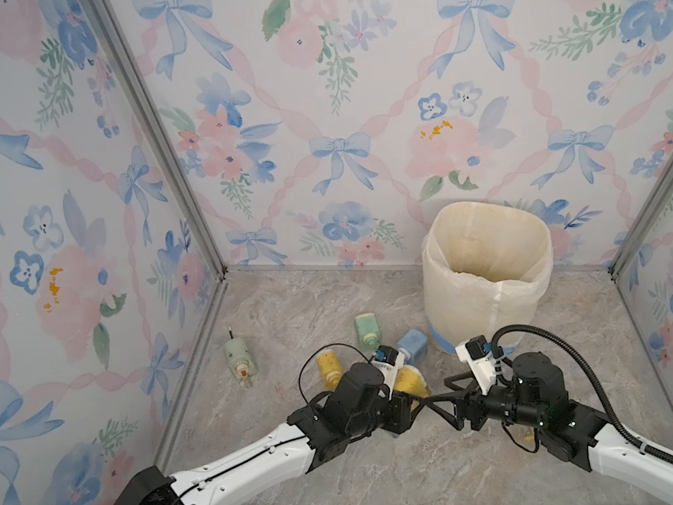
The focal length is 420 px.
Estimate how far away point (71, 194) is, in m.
0.684
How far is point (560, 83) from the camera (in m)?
0.869
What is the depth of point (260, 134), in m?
0.952
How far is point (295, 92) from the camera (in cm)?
88.6
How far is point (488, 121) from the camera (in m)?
0.934
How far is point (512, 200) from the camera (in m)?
1.099
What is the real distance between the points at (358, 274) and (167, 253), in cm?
49.3
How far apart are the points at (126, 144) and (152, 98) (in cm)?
11.2
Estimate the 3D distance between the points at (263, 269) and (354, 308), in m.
0.318
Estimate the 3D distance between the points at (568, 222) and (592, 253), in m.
0.161
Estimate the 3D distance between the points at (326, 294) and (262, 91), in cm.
51.7
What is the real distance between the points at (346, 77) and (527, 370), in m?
0.694
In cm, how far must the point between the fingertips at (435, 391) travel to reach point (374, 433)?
13.7
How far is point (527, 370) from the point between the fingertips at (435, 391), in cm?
20.2
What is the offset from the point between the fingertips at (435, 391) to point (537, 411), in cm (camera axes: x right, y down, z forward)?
13.6, 0.1, -15.0
